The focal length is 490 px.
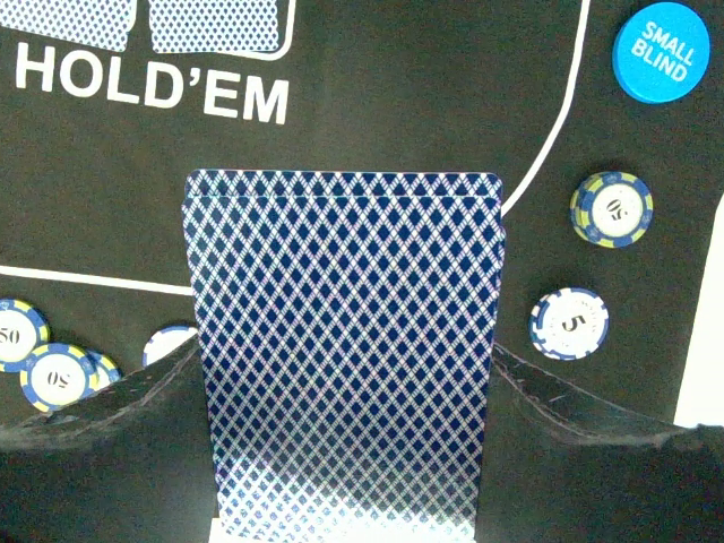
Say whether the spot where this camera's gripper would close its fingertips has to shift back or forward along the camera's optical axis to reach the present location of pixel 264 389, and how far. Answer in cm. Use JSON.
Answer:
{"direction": "back", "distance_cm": 4.5}

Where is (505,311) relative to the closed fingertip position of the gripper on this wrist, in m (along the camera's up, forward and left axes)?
(-0.004, 0.127, -0.087)

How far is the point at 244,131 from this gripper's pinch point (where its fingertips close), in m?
0.147

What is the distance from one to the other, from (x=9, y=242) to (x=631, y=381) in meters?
0.354

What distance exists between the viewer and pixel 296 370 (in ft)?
0.335

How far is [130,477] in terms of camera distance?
73 mm

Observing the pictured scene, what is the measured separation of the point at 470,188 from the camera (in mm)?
93

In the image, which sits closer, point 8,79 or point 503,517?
point 503,517

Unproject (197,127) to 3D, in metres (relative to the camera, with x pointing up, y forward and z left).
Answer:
(0.075, 0.248, 0.085)

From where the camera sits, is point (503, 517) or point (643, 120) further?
point (643, 120)

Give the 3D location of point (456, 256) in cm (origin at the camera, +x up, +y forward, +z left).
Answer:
(0.3, 9.5, -1.8)

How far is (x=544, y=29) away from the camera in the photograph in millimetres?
259

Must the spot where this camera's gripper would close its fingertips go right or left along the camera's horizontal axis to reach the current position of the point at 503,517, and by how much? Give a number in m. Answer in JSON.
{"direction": "right", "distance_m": 0.034}

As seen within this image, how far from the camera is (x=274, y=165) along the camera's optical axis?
255 millimetres

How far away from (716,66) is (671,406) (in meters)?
0.193

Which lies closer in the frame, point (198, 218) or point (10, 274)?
point (198, 218)

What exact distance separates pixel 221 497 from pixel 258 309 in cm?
4.8

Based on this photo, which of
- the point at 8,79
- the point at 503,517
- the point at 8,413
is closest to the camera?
the point at 503,517

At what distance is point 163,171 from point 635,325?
0.904 ft

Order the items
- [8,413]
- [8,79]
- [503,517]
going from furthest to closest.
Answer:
[8,413] → [8,79] → [503,517]

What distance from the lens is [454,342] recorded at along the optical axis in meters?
0.099

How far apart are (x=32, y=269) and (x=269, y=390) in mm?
214

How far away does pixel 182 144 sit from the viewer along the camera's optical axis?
0.249m

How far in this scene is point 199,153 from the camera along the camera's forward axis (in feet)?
0.820

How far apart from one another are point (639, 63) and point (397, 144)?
13.5cm

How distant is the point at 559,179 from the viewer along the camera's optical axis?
0.270 meters

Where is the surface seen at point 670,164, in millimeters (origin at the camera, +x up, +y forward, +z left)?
(59, 275, -171)
